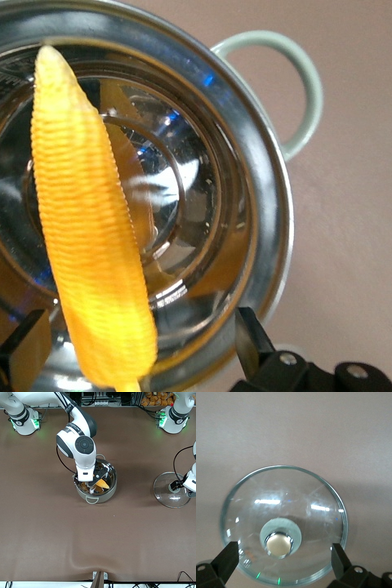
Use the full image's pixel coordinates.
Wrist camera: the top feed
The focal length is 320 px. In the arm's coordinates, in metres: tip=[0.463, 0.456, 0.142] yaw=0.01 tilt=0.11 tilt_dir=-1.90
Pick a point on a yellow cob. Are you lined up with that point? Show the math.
Yellow cob: pixel (90, 237)
Spot straight below the gripper: (148, 281)
Gap right in the image ≈ -0.033 m
Gap up in the image ≈ 0.031 m
Image right, in the arm's axes = (cos(yaw), sin(yaw)) = (cos(0.01), sin(0.01)) = (1.000, 0.010)
Image up, in the arm's axes = (-sin(yaw), cos(yaw)) = (-0.010, 1.000)
Move = gap right * image right + gap up * image up = -0.033 * (1.000, 0.010) + 0.031 * (-0.010, 1.000) = (-0.033, 0.031) m
New position = tip + move = (0.463, 0.456) + (-0.033, 0.031) = (0.430, 0.487) m
Length of the move = sqrt((-0.033)^2 + 0.031^2) = 0.045 m
Lined up (within 0.02 m)? 0.045 >= 0.02, so no
